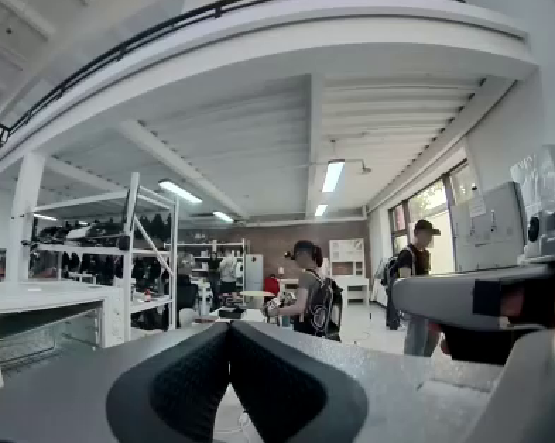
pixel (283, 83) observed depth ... 1.72 m
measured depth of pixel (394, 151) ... 3.04 m
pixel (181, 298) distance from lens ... 2.53 m
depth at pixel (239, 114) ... 2.07 m
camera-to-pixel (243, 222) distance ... 4.98 m
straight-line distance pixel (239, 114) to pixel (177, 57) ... 0.89 m
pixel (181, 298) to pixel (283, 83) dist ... 2.72 m
